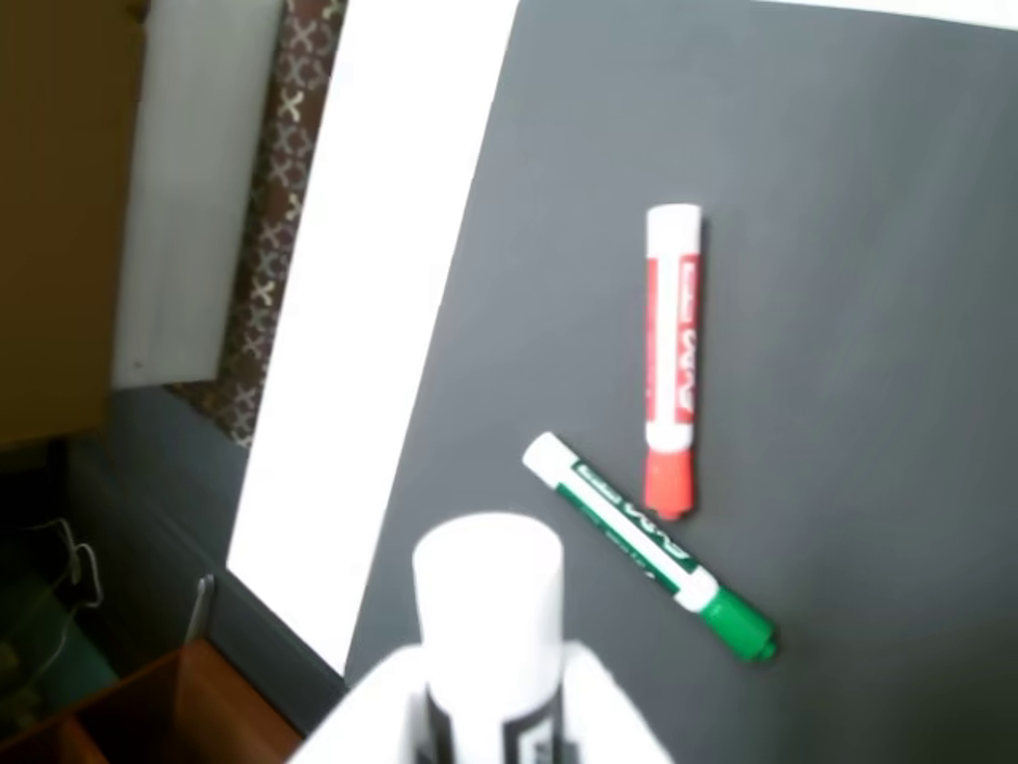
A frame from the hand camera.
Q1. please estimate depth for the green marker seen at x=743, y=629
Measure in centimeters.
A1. 22.0

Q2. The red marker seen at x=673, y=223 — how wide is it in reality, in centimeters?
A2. 1.8

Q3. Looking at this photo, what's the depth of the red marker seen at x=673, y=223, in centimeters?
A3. 21.7

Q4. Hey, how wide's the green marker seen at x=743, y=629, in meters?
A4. 0.017

